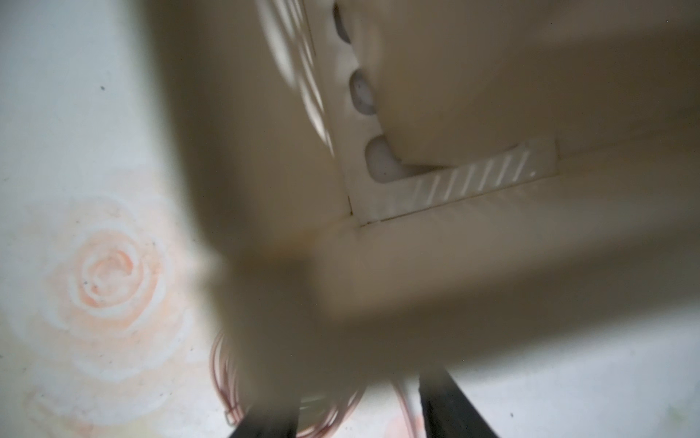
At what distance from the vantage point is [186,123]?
0.10m

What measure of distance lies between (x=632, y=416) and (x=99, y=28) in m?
0.27

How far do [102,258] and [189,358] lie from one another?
0.178 feet

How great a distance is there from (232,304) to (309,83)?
0.09 metres

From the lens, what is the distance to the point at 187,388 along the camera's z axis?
0.353ft

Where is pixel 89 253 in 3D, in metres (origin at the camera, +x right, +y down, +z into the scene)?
(-0.112, 0.010, 0.104)

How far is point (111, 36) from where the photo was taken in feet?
0.32

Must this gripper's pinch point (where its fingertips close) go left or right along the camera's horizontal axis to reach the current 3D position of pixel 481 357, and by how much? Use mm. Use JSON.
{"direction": "right", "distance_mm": 53}

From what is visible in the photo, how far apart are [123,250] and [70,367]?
0.06 meters

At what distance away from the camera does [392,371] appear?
0.10 m

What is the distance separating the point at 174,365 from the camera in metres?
0.11

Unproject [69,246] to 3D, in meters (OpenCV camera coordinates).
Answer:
(-0.120, 0.007, 0.104)

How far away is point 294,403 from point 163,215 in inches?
3.41

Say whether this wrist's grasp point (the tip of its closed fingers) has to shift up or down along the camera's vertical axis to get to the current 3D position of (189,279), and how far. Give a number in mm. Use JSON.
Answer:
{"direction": "up", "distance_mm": 30}

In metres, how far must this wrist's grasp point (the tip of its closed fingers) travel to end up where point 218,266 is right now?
0.07

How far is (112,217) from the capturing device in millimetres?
103

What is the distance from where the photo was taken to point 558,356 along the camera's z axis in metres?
0.10

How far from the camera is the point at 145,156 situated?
3.95 inches

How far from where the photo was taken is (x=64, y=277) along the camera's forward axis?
0.345 feet

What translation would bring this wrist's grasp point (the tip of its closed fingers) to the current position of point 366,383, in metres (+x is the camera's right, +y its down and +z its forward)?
(0.005, 0.011, 0.009)

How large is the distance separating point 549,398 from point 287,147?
14.7 cm

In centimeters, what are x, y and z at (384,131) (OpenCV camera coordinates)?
(1.3, -3.6, 9.9)
